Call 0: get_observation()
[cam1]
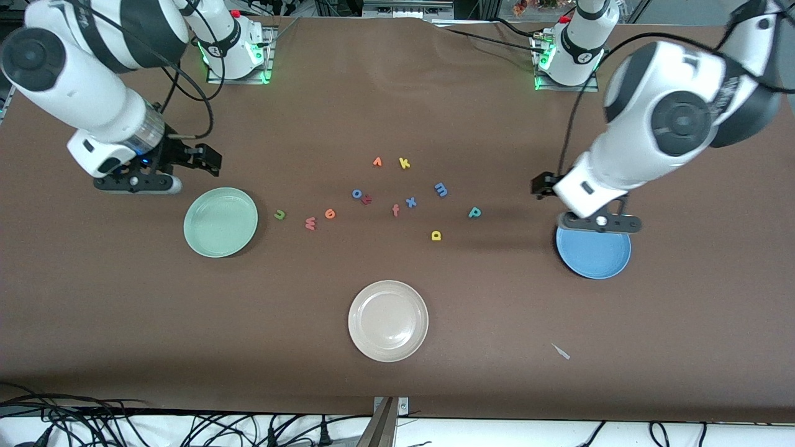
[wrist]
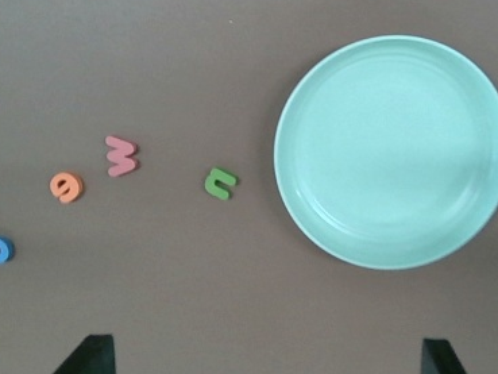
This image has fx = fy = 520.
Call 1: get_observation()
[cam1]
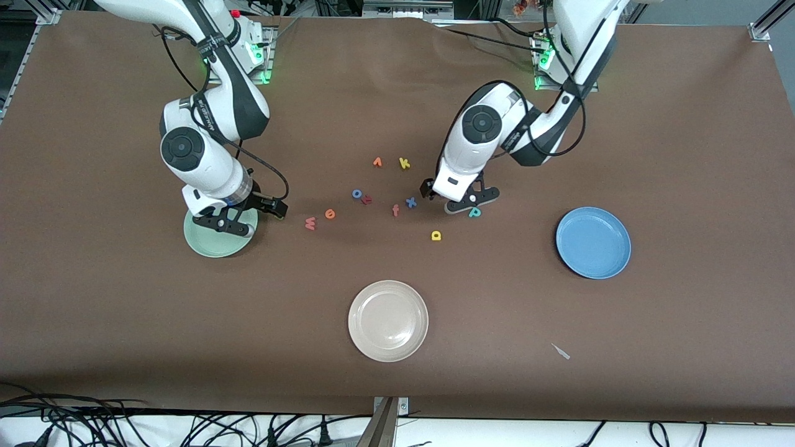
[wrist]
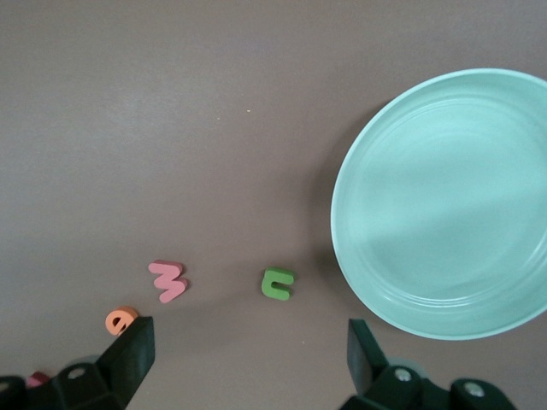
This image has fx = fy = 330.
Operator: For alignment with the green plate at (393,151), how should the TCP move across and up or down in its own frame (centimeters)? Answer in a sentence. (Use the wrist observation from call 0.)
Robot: Move 8.9 cm to the right and 3.3 cm up to align with the green plate at (393,151).
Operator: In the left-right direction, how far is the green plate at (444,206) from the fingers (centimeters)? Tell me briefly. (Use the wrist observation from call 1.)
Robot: Around 14.3 cm to the right.
